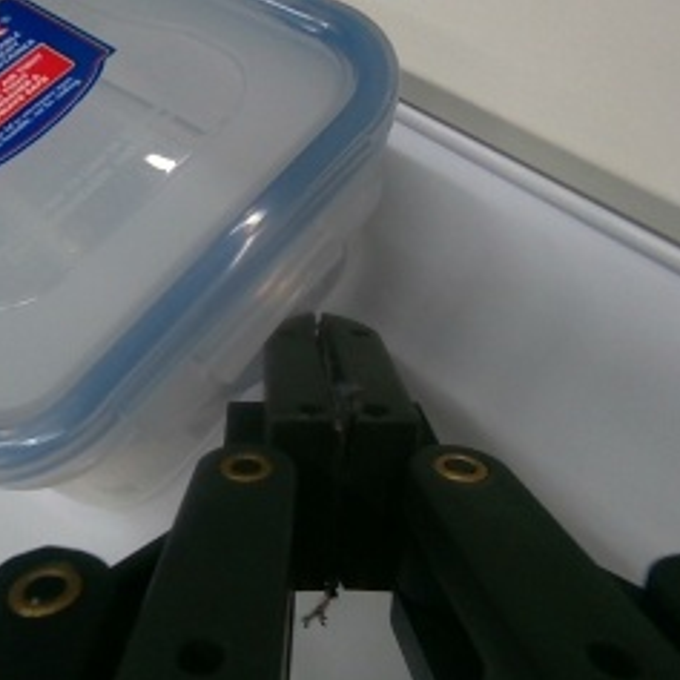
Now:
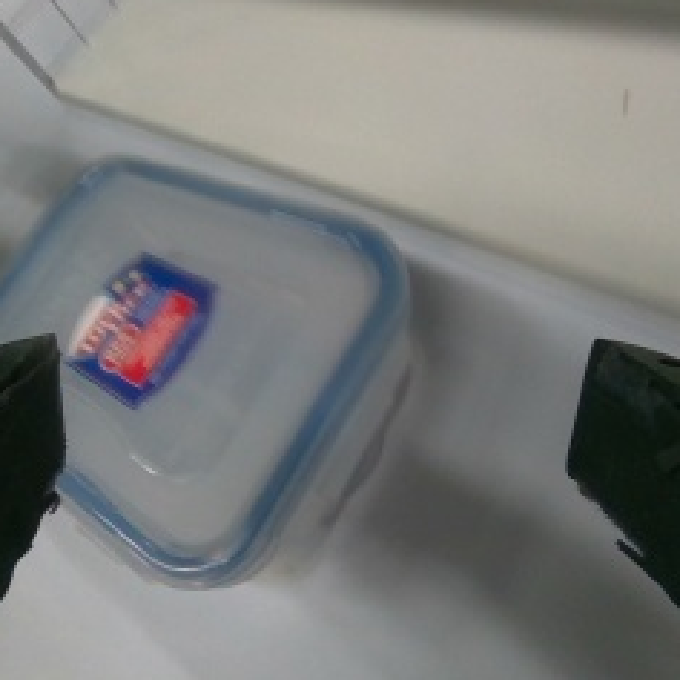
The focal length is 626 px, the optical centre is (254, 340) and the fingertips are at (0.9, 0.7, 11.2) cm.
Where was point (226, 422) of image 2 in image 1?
[80, 235]
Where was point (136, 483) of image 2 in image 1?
out of view
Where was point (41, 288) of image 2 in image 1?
out of view
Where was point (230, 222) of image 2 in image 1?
out of view
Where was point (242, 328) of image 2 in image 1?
[135, 109]
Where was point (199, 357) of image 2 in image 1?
[58, 137]
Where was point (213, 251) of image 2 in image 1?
[119, 5]
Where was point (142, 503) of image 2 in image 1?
out of view
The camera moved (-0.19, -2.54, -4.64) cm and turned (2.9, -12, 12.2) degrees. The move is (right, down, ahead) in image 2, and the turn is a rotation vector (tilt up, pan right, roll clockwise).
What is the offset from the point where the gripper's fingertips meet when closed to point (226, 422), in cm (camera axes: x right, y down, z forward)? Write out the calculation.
Same point in image 1: (80, 235)
Lens distortion: small
Corrected for the turn = (80, 235) rotated by (-2.9, 12, -12.2) degrees = (201, 294)
Disparity in y = 294 - 422 = -128 px
Pixels from centre = 294 - 340 = -46 px
Depth = (focal length * move down - pixels from centre * move ahead) / disparity = (626 * (-2.54) - (-46) * (-4.64)) / (-128) = (-1590.04 - 213.44) / (-128) = -1803.48 / (-128) = 14.1 cm
Right of the camera = (x - centre x) * depth / focal length = (226 - 254) * 14.1 / 626 = -0.6 cm
Down from the camera = (y - centre y) * depth / focal length = (422 - 340) * 14.1 / 626 = 1.8 cm
Offset = (right, down, depth) - fingertips = (-0.6, 1.8, 14.1) - (0.9, 0.7, 11.2) = (-1.5, 1.1, 2.9) cm
Between the fingers? no
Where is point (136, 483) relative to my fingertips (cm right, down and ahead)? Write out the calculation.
Same point in image 1: out of view, so can't triangulate
Depth ≈ 14.0 cm
Right of the camera = (x - centre x) * depth / focal length = (136 - 254) * 14.0 / 626 = -2.6 cm
Down from the camera = (y - centre y) * depth / focal length = (483 - 340) * 14.0 / 626 = 3.2 cm
Offset = (right, down, depth) - fingertips = (-2.6, 3.2, 14.0) - (0.9, 0.7, 11.2) = (-3.5, 2.5, 2.8) cm
Between the fingers? no
